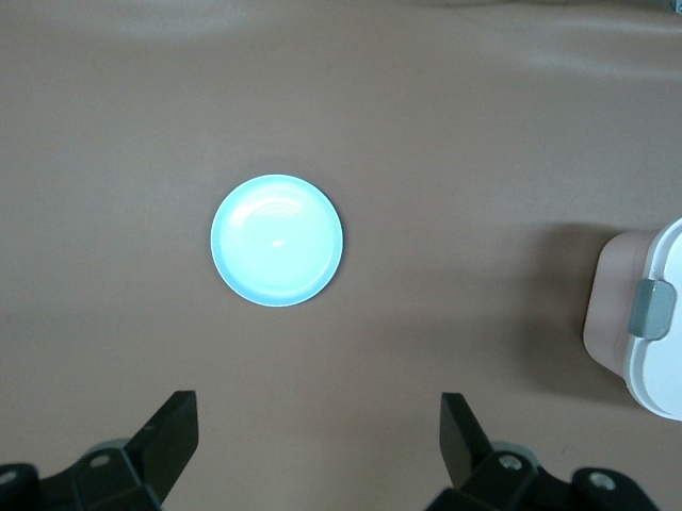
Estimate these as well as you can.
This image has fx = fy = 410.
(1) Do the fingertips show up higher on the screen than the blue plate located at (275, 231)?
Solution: No.
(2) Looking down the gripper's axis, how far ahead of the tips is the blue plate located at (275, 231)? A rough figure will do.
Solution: Roughly 43 centimetres ahead of the tips.
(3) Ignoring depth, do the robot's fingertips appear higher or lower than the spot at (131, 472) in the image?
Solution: In the image, the robot's fingertips appear higher than the spot at (131, 472).
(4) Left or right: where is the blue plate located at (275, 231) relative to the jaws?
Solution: Going by the photo, left.
